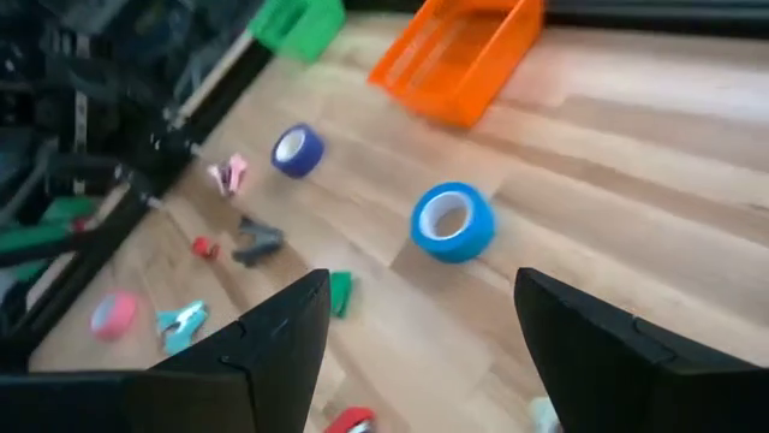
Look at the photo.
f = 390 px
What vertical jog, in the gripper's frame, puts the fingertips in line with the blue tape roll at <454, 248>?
down 6.6 cm

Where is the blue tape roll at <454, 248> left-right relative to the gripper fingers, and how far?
right 3.5 cm

